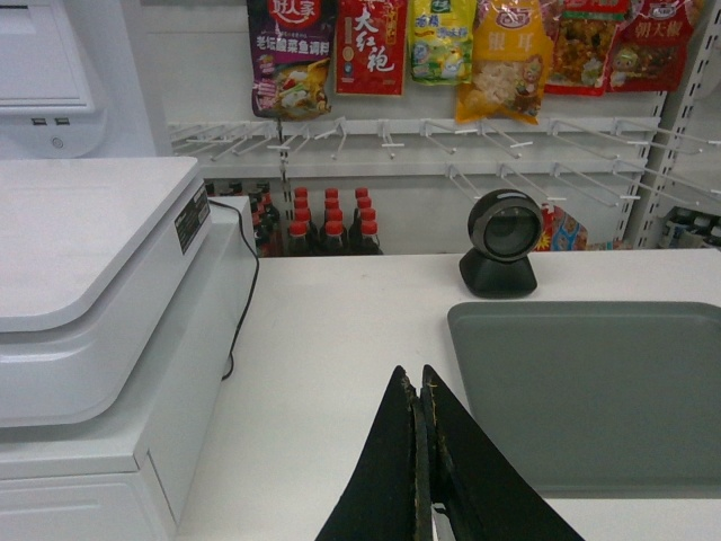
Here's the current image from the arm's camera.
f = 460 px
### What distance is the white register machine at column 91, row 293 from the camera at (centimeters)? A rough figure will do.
25 cm

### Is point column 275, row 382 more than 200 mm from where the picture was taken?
yes

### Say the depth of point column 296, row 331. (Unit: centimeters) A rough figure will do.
54 cm

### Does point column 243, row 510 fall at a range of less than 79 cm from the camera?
yes

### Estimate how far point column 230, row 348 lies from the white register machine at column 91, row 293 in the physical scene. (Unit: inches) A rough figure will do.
10 in

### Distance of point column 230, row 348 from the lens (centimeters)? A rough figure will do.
49 cm

